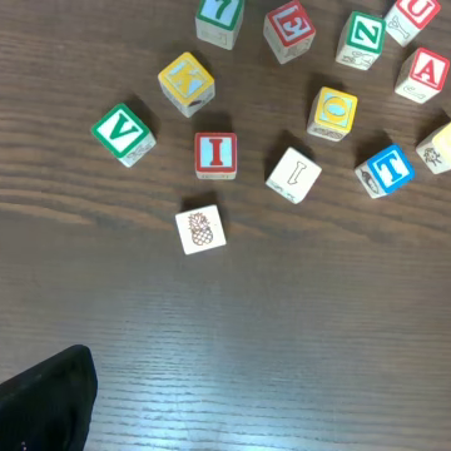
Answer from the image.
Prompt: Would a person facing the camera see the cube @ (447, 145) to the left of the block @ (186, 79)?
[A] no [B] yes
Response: [B] yes

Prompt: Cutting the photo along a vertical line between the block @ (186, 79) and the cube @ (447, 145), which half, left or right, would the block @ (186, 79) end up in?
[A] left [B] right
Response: [A] left

